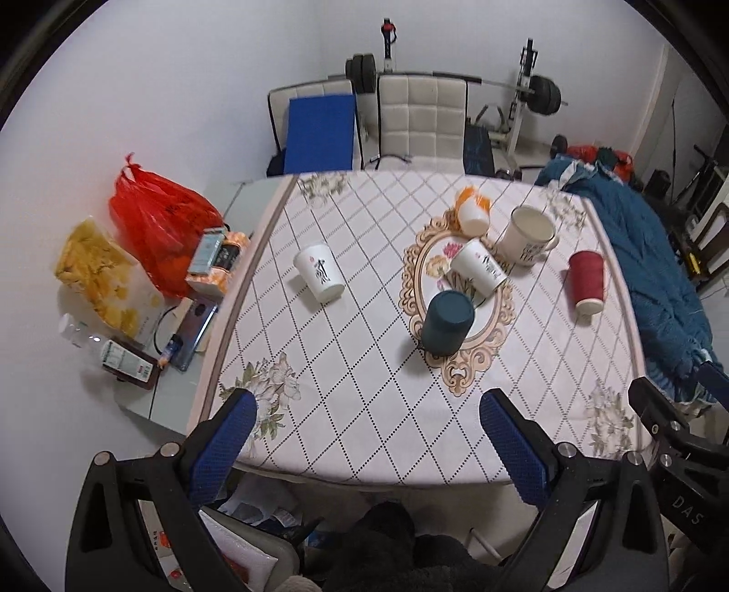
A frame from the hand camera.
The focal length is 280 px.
### Distance of the red ribbed cup at column 587, row 281 from the lens (m)? Digits only.
0.399

### Distance of the orange-white cup at column 474, row 212 from the lens (m)? Digits only.
0.487

### Distance of the white printed cup at column 479, row 269 from the lens (m)? Digits only.
0.434

### Distance of point column 319, row 332 from the lens (m)? Digits only.
0.463

### Distance of the dark teal cup at column 448, row 322 from the lens (m)? Digits only.
0.343

### Distance of point column 523, row 176 from the lens (m)? Digits only.
1.703

### Camera distance of the red bag at column 160, row 223 (m)? Digits only.
0.447

### Can you tell me whether point column 299, row 153 or the patterned tablecloth at column 365, row 410 is closer to the camera?
patterned tablecloth at column 365, row 410

